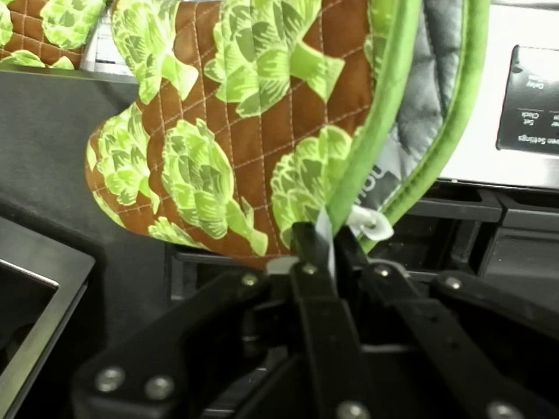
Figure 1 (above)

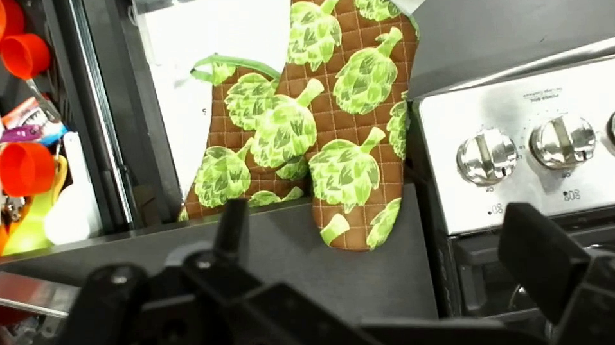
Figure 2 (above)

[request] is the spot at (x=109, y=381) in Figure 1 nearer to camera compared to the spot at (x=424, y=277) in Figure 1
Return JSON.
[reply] {"result": true}
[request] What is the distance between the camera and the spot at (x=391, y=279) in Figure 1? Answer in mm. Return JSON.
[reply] {"result_mm": 126}
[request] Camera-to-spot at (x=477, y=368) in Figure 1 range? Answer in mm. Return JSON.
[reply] {"result_mm": 84}
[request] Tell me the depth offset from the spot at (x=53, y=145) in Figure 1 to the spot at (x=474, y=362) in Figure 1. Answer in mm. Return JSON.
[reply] {"result_mm": -308}
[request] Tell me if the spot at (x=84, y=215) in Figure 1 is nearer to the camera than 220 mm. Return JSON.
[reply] {"result": false}
